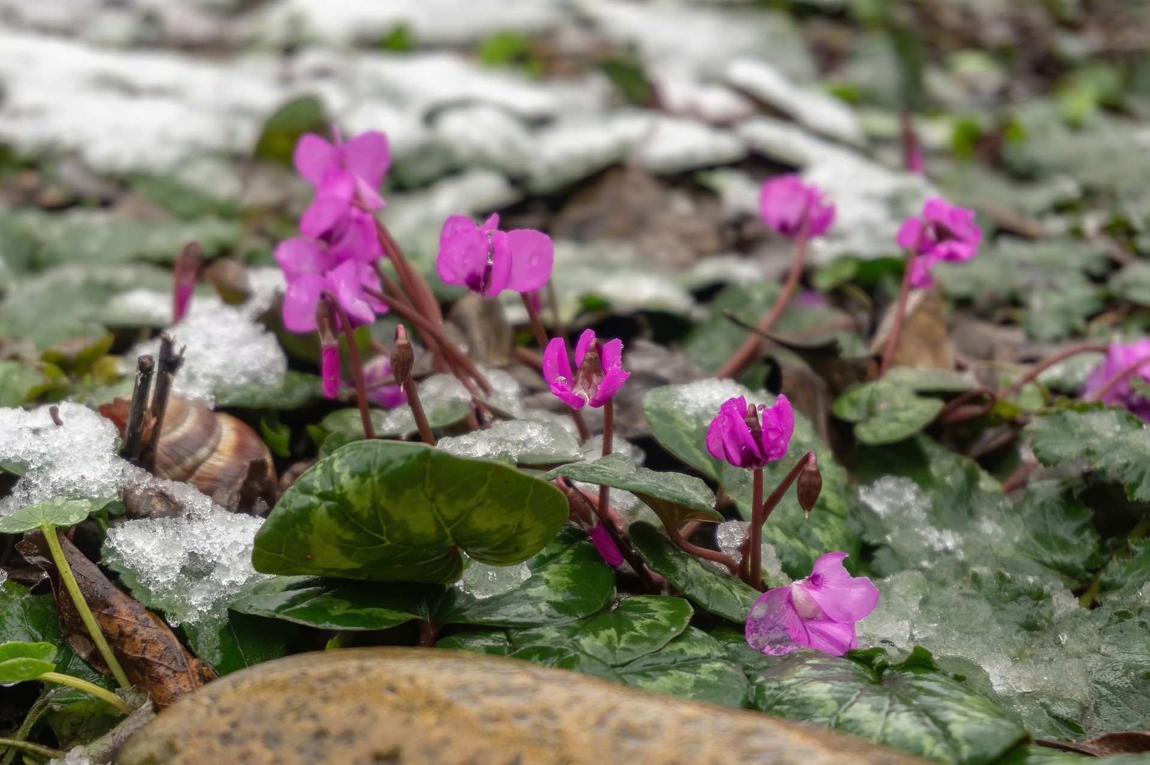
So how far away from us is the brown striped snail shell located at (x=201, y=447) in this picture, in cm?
24.7 centimetres.
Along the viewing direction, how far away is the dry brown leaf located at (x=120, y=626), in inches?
It's 8.7 inches away.
